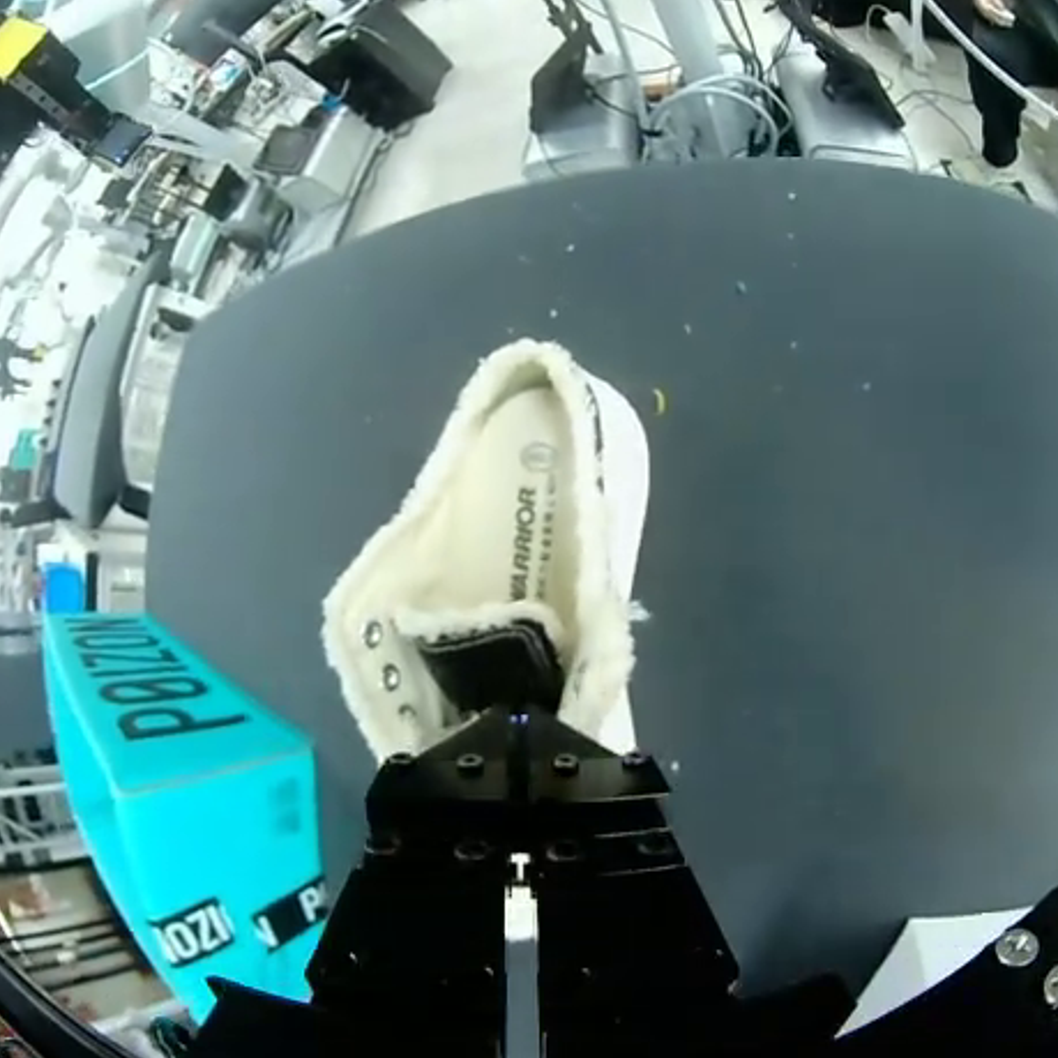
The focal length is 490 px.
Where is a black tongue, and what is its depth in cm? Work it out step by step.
Location: (505, 664)
Opposite edges: (427, 666), (561, 666)
Size in pixels = 561 - 427 = 134 px
True size ≈ 3.9 cm
Depth = focal length × true size / size in pixels = 490 × 3.9 / 134 = 14.3 cm
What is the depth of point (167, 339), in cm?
225.2
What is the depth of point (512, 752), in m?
0.093
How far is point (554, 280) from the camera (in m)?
0.235
